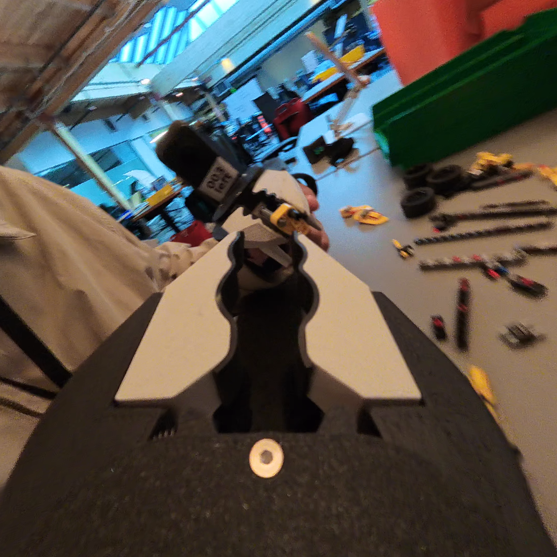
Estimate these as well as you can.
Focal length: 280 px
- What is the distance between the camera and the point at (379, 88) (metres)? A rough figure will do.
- The point at (379, 88) sits about 1.24 m away.
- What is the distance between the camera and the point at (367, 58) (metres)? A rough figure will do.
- The point at (367, 58) sits about 2.38 m away.
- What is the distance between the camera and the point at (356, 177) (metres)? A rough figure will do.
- The point at (356, 177) sits about 0.62 m away.
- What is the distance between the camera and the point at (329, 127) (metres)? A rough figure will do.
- The point at (329, 127) sits about 1.15 m away.
